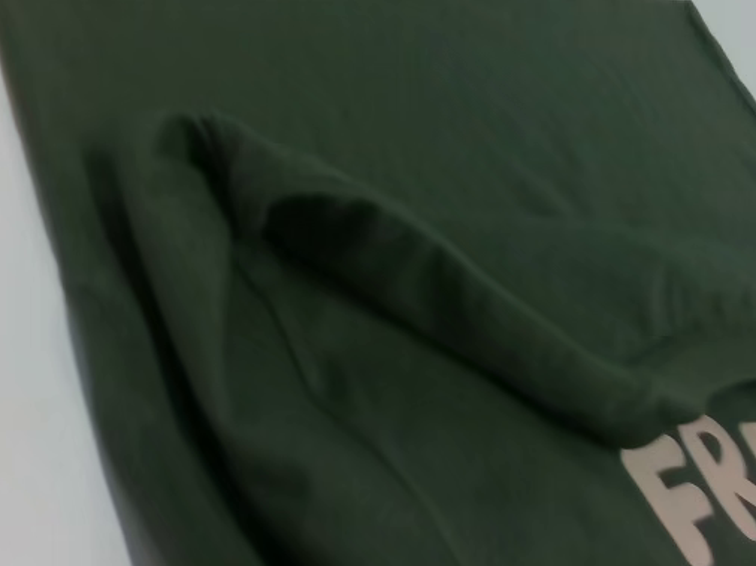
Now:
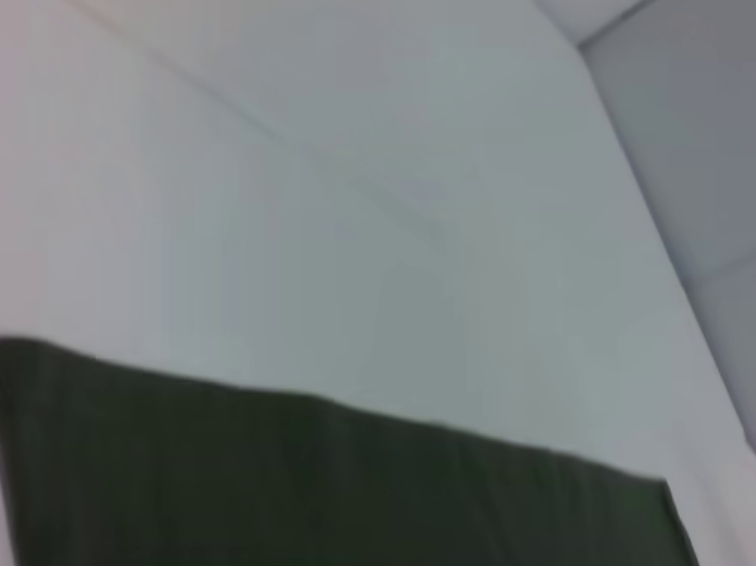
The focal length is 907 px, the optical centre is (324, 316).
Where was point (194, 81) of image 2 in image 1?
out of view
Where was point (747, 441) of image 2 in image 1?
out of view
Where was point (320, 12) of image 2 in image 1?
out of view
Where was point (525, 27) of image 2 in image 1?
out of view
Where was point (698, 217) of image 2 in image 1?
out of view
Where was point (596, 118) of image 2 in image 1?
out of view
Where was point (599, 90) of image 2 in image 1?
out of view
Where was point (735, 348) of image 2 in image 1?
out of view
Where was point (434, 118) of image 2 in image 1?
out of view
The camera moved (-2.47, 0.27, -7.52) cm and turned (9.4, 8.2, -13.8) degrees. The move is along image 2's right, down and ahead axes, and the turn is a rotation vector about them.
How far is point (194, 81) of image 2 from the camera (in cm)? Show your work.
Same point in image 1: out of view, so can't triangulate
Depth by eye ≈ 41.0 cm
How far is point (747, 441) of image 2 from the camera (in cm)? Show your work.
Same point in image 1: out of view, so can't triangulate
Depth by eye ≈ 94.0 cm
